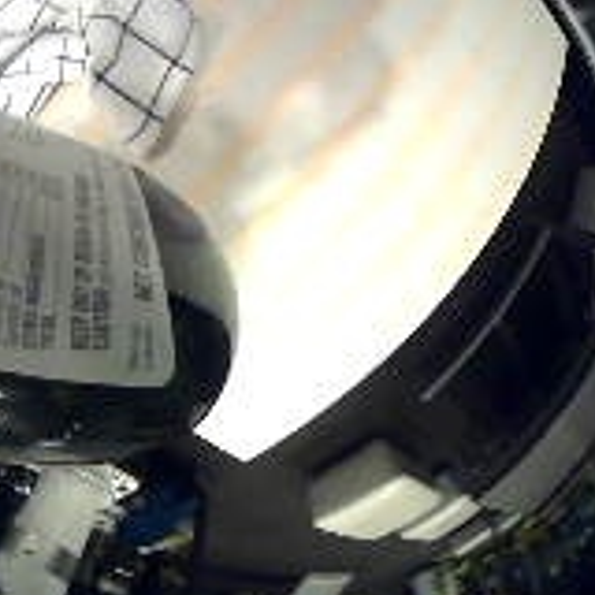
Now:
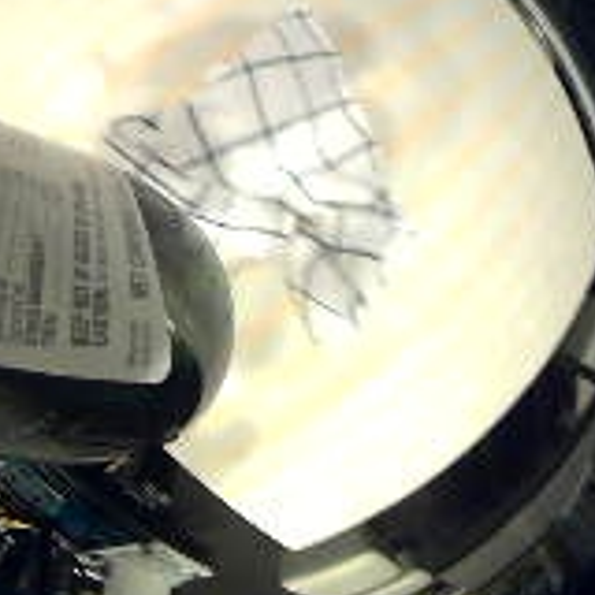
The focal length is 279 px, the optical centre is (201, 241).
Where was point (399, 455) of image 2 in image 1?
[314, 299]
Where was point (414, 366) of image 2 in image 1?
[274, 161]
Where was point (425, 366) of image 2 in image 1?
[293, 160]
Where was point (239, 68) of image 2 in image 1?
out of view
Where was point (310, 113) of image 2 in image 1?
out of view
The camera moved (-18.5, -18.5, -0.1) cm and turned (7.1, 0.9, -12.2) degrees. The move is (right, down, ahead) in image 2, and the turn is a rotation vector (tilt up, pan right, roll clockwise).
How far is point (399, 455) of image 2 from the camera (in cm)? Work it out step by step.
In image 1: (314, 299)
Lens distortion: too large to triangulate
Estimated depth ≈ 27.8 cm
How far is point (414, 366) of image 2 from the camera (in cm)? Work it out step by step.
In image 1: (274, 161)
Lens distortion: too large to triangulate
Estimated depth ≈ 27.5 cm
